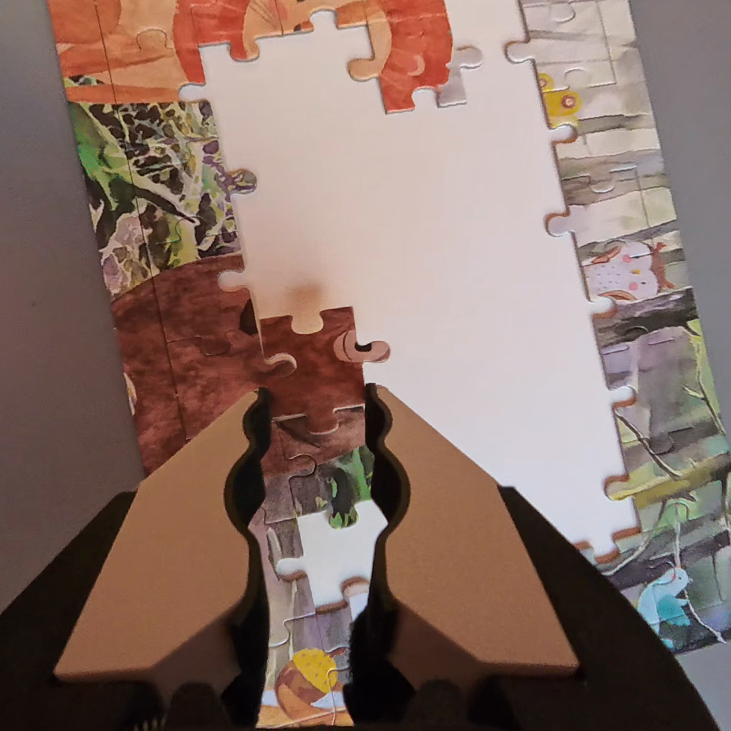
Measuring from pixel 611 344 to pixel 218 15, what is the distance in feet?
0.63

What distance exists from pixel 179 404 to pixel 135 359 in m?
0.02

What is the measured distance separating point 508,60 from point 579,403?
5.38 inches

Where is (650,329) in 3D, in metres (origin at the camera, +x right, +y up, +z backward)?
(0.111, 0.011, -0.202)

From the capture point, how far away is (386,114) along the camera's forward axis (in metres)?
0.20

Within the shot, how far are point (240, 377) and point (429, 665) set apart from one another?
0.12m

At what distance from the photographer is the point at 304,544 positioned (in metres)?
0.16

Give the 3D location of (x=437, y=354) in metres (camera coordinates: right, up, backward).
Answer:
(0.026, 0.001, -0.183)

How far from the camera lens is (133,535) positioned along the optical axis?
0.251 feet

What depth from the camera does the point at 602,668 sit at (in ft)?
0.20

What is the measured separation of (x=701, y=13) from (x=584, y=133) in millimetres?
75

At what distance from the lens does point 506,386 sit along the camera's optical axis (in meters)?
0.19

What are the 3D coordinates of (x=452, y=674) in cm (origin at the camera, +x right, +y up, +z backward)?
(1.2, -4.3, -6.0)

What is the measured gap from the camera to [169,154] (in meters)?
0.18

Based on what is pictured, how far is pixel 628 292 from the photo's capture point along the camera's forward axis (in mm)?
203

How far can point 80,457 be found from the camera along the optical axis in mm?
152

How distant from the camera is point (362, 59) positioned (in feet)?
0.65
